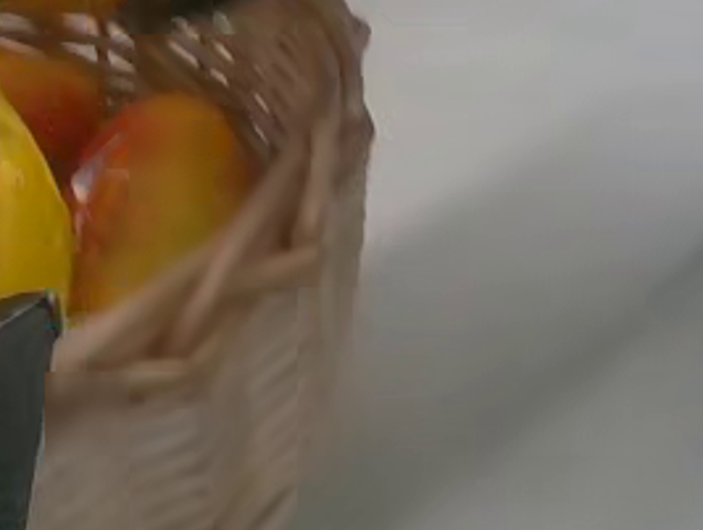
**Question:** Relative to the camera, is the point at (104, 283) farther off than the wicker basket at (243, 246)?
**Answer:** Yes

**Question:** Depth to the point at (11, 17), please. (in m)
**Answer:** I'd say 0.291 metres.

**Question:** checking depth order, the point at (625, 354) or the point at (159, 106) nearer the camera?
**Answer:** The point at (159, 106), I think.

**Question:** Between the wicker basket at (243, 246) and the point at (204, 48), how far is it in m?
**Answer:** Looks like 0.130 metres.

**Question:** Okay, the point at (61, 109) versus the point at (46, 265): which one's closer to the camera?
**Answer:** The point at (46, 265) is the nearer one.

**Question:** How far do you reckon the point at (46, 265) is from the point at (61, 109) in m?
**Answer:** Close to 0.069 metres.

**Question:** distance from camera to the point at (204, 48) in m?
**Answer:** I'd say 0.273 metres.

